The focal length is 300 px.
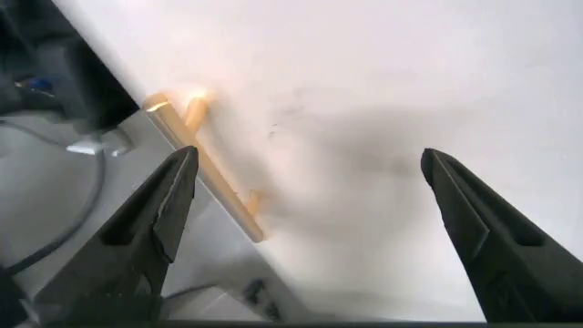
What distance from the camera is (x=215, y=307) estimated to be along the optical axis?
0.528 meters

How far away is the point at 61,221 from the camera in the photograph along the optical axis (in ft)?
2.157

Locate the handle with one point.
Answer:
[214,178]

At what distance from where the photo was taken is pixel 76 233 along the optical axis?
0.682 meters

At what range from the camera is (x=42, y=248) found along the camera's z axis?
2.202ft
